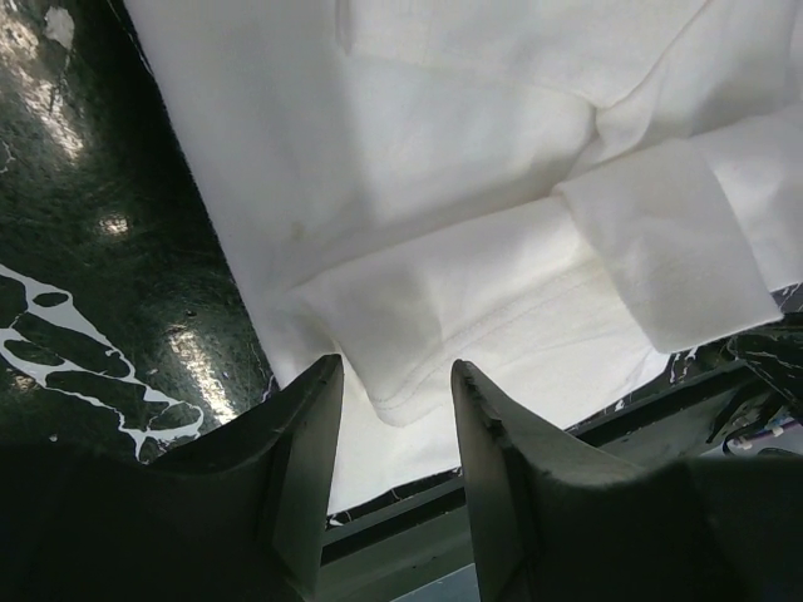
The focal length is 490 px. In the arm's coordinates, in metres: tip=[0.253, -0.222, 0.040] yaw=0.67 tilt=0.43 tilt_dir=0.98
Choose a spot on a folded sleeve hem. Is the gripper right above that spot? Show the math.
Folded sleeve hem: at (414, 376)
Going straight down, the gripper lands at: (392, 360)
Gap right in the picture ≈ 0.006 m
Gap up in the picture ≈ -0.009 m
Picture right, in the arm's axes = (cos(yaw), sin(yaw)) = (cos(0.67), sin(0.67)) = (0.784, 0.621)
Picture up, in the arm's axes = (-sin(yaw), cos(yaw)) = (-0.621, 0.784)
Move = gap right × picture right + gap up × picture up = 0.006 × (0.784, 0.621) + (-0.009) × (-0.621, 0.784) = (0.010, -0.003) m
Goal = tip + move = (0.253, -0.222) + (0.010, -0.003) = (0.263, -0.225) m
Length of the move = √(0.010² + (-0.003)²) = 0.010 m
Lined up (within 0.02 m)? 0.010 < 0.02, so yes
